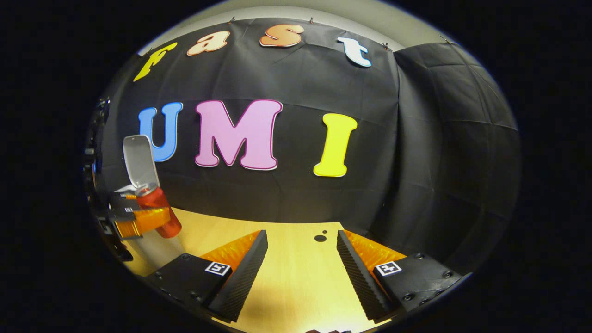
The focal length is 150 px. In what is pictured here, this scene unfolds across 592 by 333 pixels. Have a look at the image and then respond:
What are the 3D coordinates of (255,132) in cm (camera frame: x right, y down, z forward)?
(-17.7, -17.9, 57.3)

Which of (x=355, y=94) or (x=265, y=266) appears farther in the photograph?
(x=355, y=94)

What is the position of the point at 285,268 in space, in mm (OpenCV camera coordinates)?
(-47, 407, 432)

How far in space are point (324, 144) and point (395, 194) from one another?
55.7cm

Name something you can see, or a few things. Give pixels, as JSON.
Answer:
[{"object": "table", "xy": [296, 291]}, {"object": "raised lid", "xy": [140, 161]}, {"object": "can", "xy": [169, 229]}]

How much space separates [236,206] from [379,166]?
812mm

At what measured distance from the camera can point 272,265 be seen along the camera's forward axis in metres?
0.438

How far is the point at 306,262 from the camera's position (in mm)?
471

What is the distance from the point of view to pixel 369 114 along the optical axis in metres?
0.670

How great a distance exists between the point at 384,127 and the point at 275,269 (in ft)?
3.085

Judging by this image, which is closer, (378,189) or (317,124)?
(317,124)

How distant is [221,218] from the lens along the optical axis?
2.210ft

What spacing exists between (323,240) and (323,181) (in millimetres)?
328

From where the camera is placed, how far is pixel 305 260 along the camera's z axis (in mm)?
488

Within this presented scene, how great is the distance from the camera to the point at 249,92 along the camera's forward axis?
52.1 centimetres

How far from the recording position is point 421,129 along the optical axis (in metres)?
0.623

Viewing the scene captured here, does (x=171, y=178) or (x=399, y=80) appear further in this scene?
(x=399, y=80)

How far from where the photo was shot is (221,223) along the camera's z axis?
2.099ft
